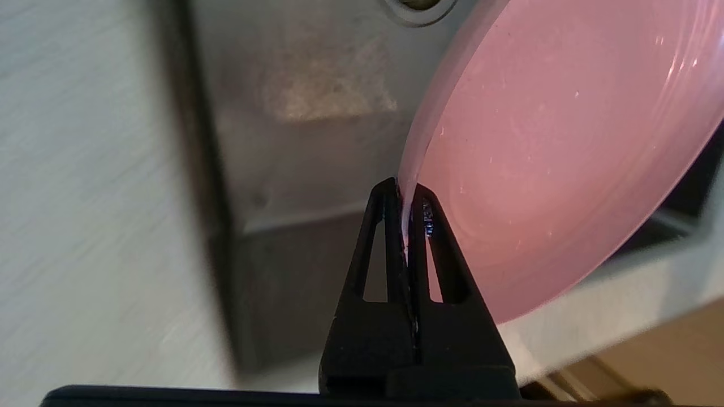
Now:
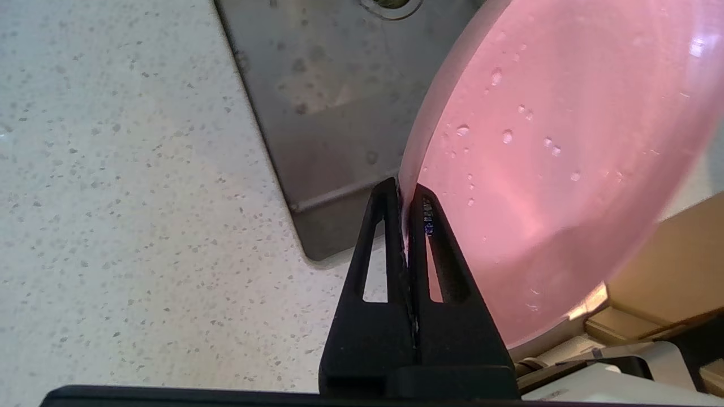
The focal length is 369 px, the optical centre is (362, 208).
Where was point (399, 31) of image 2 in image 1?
[415, 44]
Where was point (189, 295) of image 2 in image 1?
out of view
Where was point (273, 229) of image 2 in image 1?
[202, 374]
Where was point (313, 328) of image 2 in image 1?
out of view
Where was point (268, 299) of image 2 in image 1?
out of view
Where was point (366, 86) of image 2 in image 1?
[358, 104]
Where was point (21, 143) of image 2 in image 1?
out of view
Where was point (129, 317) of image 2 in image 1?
out of view
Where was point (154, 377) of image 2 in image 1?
out of view
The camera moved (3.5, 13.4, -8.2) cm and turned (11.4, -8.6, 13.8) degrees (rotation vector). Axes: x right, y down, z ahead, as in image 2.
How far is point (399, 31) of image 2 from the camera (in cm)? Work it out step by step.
Match in image 1: (415, 44)
Lens distortion: small
With the camera's turn undone = (415, 44) rotated by (-11.4, 8.6, -13.8) degrees = (436, 109)
Disparity in y = 109 - 31 = 78 px
Pixels from centre = 109 - 208 = -99 px
Depth = (focal length * move down - pixels from centre * move ahead) / disparity = (369 * 13.4 - (-99) * (-8.2)) / 78 = (4944.6 - 811.8) / 78 = 4132.8 / 78 = 53.0 cm
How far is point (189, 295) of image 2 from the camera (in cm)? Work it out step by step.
Match in image 1: out of view, so can't triangulate
Depth by eye ~ 26.3 cm
